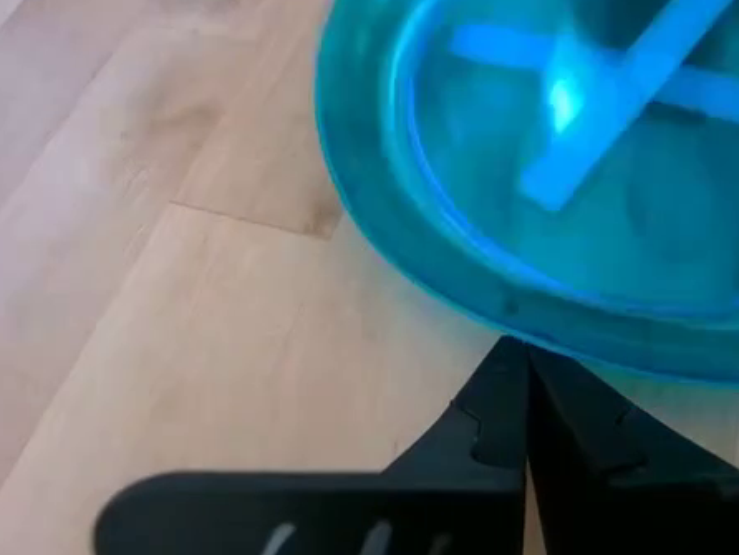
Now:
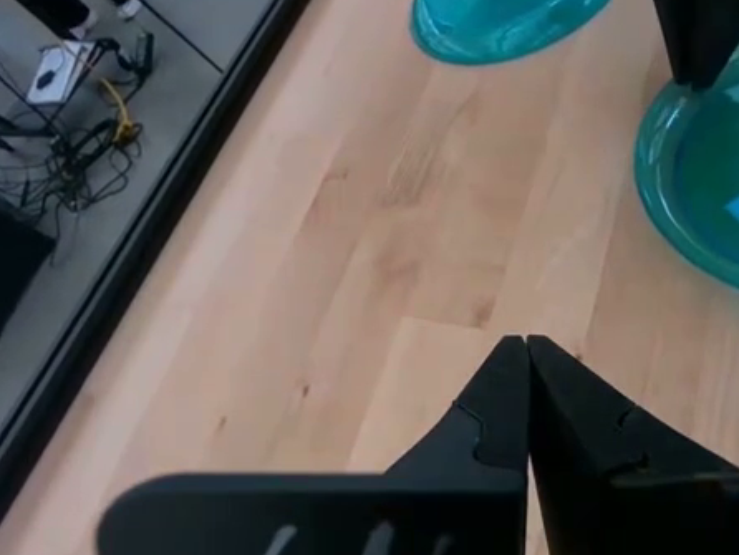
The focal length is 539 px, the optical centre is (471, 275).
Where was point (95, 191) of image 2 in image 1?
out of view
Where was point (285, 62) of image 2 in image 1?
out of view
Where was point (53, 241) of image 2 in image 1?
out of view
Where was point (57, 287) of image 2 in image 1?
out of view
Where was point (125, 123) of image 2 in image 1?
out of view
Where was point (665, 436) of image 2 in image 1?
on the gripper
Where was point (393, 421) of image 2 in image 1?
[115, 409]
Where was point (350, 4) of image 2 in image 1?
out of view
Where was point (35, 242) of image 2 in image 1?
out of view
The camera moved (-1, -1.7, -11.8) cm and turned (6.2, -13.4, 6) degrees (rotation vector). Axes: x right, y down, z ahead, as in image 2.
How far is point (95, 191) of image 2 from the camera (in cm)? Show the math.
Match in image 1: out of view, so can't triangulate
Estimated depth ≈ 219.1 cm
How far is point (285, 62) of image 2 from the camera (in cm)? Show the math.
Match in image 1: out of view, so can't triangulate
Estimated depth ≈ 42.7 cm
